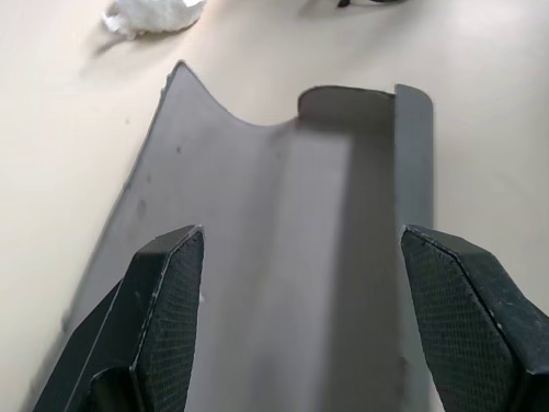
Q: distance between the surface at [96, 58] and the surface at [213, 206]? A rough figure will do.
around 14cm
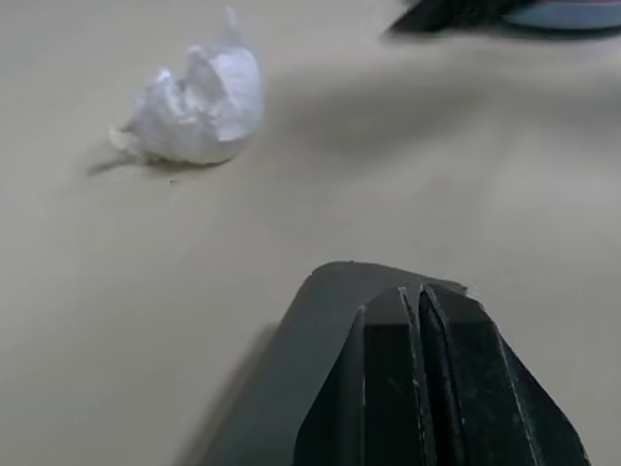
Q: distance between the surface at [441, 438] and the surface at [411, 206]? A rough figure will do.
around 19cm
